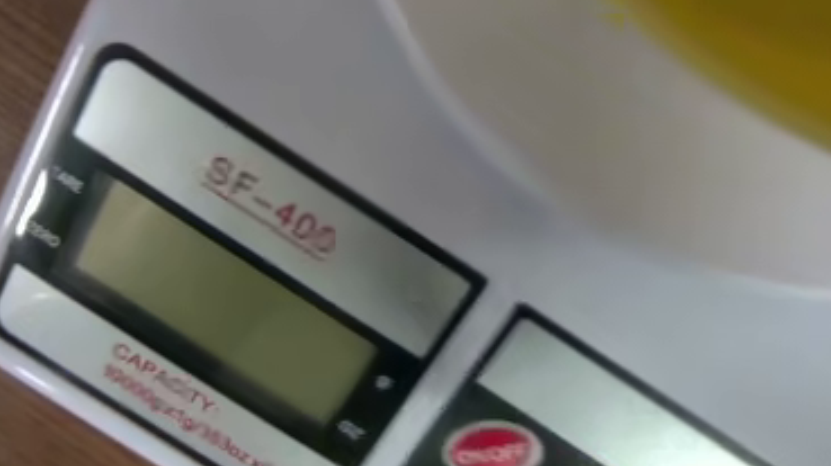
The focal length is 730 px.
Input: Would a gripper starting at the right edge of the image have more or less risk of hitting the display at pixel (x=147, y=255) than one at the left edge?
[A] more
[B] less
Output: [B]
Input: If the camera pans left, does the display leave the frame later or earlier than whatever is at the centre right now?
[A] earlier
[B] later
Output: [B]
